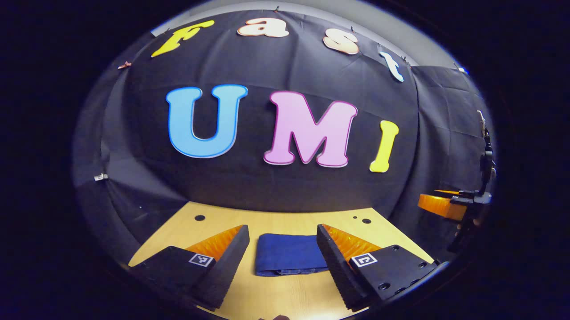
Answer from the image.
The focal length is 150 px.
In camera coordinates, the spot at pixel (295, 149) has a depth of 21.1 in.
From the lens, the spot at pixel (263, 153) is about 21.2 in away.
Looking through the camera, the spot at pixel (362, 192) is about 26.7 in away.
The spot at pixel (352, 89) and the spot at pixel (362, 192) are 23.2 in apart.
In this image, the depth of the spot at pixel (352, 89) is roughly 19.6 in.
